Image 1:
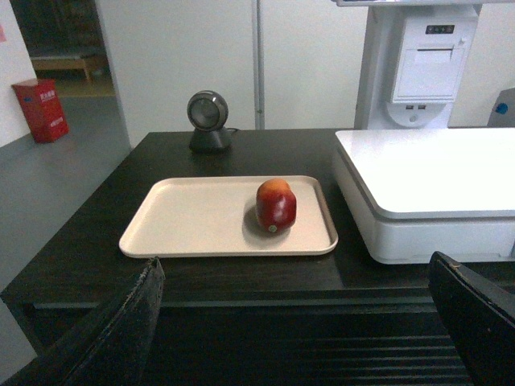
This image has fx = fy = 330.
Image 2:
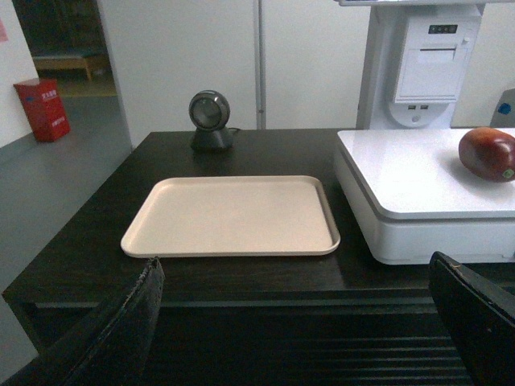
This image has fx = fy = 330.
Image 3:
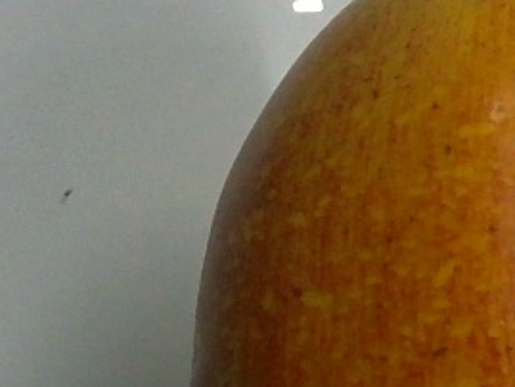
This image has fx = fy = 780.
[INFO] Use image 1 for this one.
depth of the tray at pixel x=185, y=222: 50cm
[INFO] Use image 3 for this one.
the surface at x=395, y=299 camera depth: 6cm
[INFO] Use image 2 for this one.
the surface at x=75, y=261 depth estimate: 43cm
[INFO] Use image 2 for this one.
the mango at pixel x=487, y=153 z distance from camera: 39cm
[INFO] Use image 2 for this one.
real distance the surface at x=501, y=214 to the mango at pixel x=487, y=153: 8cm
